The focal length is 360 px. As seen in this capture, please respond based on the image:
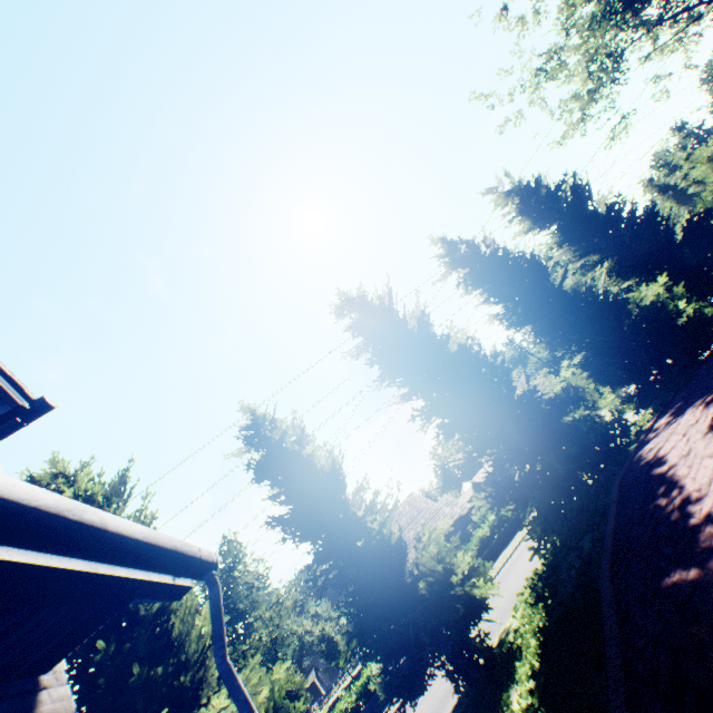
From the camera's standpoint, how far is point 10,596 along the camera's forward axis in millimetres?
2146

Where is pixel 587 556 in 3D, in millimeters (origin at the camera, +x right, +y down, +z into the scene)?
(3475, 3006, 5359)

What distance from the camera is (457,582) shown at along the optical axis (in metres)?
8.51

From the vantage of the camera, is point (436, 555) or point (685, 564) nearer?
point (685, 564)

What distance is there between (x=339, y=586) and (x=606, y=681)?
6.30 meters

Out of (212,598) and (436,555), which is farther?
(436,555)

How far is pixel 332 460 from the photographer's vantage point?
970 centimetres

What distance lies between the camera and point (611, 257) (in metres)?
16.4

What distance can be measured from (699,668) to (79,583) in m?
4.12

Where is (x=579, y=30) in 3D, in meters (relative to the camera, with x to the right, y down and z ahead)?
(14.62, -21.32, 23.33)

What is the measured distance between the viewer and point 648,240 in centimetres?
1477

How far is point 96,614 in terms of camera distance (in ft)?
9.59

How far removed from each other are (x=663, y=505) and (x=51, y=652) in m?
6.68

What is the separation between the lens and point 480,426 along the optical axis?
10.8m

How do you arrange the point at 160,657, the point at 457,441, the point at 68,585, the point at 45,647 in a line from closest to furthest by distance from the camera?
the point at 68,585, the point at 45,647, the point at 160,657, the point at 457,441

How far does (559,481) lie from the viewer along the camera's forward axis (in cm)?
976

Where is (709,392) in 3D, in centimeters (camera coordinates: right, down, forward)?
(630, 65, 637)

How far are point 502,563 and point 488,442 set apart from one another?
46.6 feet

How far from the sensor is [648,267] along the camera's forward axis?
14.8m

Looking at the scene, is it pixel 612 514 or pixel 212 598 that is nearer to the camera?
pixel 212 598

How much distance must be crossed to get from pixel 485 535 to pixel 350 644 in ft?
66.0

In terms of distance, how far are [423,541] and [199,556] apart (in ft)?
24.6

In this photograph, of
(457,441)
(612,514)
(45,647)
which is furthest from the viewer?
(457,441)
